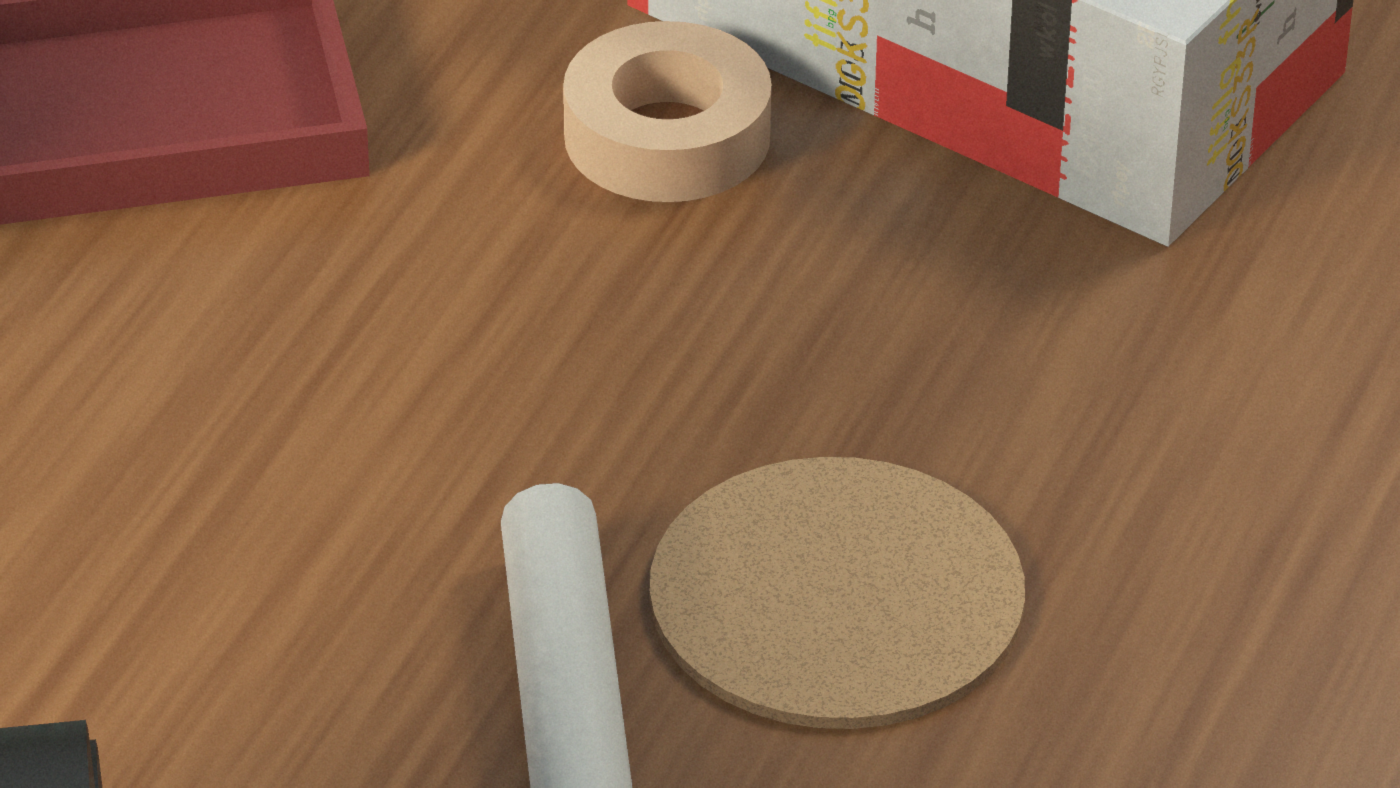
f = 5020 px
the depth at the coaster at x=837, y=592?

Approximately 4.3 feet.

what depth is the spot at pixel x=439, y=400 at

Approximately 4.5 feet.

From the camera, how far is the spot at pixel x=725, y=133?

Approximately 4.7 feet.

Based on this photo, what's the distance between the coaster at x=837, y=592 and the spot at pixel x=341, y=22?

Approximately 0.9 feet.

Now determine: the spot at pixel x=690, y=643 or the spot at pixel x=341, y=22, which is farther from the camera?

The spot at pixel x=341, y=22.

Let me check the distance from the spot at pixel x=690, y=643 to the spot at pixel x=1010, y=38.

Approximately 0.7 feet.

